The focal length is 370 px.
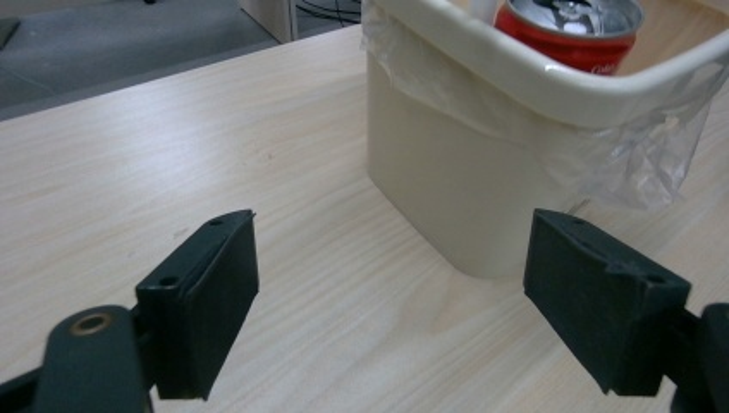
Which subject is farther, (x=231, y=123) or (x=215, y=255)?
(x=231, y=123)

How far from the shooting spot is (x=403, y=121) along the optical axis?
8.70 inches

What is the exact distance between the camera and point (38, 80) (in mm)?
1447

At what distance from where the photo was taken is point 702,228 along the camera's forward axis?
0.926 feet

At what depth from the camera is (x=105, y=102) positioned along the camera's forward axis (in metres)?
0.35

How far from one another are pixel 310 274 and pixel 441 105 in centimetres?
13.2

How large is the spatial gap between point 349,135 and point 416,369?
203mm

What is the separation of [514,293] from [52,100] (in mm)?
1743

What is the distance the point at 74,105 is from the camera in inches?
13.47

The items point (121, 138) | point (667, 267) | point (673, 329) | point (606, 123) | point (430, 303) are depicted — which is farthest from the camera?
point (121, 138)

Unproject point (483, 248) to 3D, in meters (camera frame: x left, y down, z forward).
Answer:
(-0.071, 0.025, 0.222)

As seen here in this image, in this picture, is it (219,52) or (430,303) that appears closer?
(430,303)

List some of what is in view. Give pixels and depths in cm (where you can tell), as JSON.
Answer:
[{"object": "thin clear bag liner", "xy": [642, 159]}, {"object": "can", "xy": [569, 28], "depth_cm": 14.6}]

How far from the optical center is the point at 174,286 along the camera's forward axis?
6.3cm

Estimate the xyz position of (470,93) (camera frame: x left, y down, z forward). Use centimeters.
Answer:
(-4.7, -5.0, 16.5)

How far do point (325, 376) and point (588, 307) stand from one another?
6.31 inches

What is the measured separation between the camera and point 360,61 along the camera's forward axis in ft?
1.37

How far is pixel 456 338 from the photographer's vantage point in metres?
0.22
